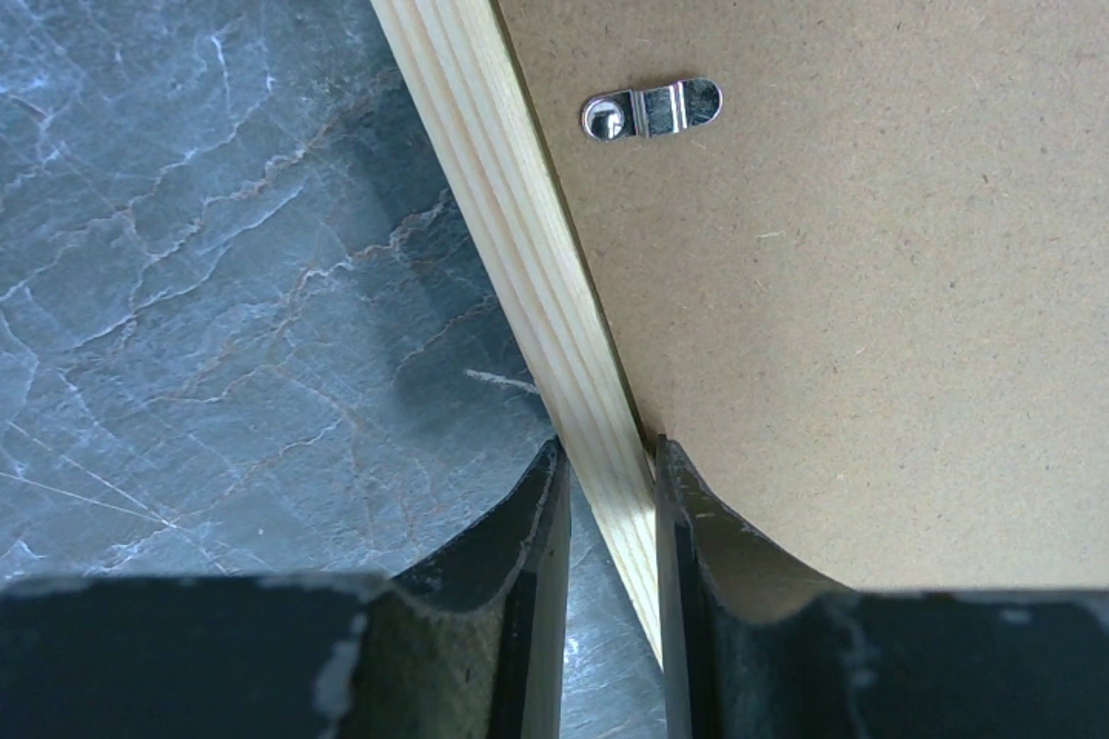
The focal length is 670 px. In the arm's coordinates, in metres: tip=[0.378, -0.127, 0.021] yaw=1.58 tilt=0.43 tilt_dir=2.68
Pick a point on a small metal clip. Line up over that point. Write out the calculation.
Small metal clip: pixel (655, 111)
Where the gripper would land: (613, 450)
Offset right in the picture ≈ 0.008 m
Offset up in the picture ≈ 0.072 m
Picture right, in the arm's axes = (cos(yaw), sin(yaw)) = (cos(1.58), sin(1.58)) = (-0.009, 1.000)
Picture up, in the arm's axes = (-sin(yaw), cos(yaw)) = (-1.000, -0.009)
Move = offset right × picture right + offset up × picture up = 0.008 × (-0.009, 1.000) + 0.072 × (-1.000, -0.009) = (-0.072, 0.007) m
Goal = tip + move = (0.378, -0.127) + (-0.072, 0.007) = (0.306, -0.120) m
Distance to move = √((-0.072)² + 0.007²) = 0.072 m
Lined up before moving (within 0.02 m)? 0.072 ≥ 0.02, so no
